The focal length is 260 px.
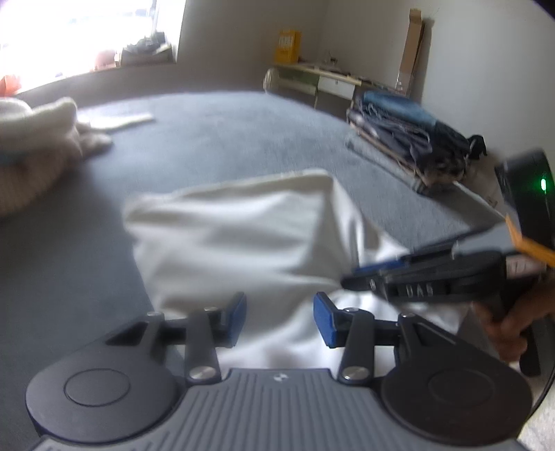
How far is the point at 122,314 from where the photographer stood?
17.3 cm

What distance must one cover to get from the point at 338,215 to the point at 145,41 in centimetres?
210.8

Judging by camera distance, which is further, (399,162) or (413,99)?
(413,99)

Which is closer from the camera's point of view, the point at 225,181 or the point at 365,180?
the point at 225,181

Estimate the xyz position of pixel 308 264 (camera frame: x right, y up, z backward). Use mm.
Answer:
(24, -26, -219)

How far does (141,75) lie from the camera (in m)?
1.249

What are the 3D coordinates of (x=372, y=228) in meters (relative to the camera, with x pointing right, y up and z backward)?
(0.104, 0.007, -0.282)

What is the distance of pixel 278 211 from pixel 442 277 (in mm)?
176

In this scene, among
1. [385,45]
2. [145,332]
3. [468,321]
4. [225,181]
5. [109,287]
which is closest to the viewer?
[145,332]

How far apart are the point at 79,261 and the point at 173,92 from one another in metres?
1.674

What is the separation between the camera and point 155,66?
126.9 cm

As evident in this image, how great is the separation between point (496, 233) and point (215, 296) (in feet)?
0.754

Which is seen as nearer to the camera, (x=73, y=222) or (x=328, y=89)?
(x=73, y=222)

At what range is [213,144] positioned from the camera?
46.8 centimetres

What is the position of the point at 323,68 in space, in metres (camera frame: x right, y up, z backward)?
(0.300, 1.169, -1.521)

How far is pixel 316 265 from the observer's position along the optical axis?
0.223 meters

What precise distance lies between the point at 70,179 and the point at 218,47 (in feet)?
5.403

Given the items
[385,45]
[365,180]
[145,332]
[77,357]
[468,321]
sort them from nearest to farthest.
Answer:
[77,357], [145,332], [468,321], [365,180], [385,45]

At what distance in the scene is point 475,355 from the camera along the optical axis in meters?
0.055

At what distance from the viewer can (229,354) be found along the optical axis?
0.139 m

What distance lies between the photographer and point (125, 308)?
178mm

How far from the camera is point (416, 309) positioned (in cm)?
19.9

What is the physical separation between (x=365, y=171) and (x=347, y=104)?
1.152 m
